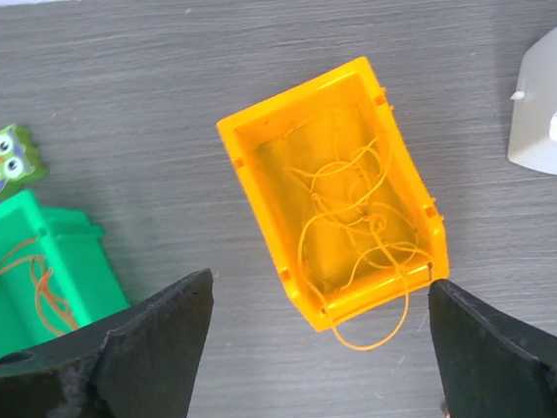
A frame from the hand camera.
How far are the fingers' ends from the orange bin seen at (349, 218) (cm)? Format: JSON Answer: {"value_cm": 23.6}
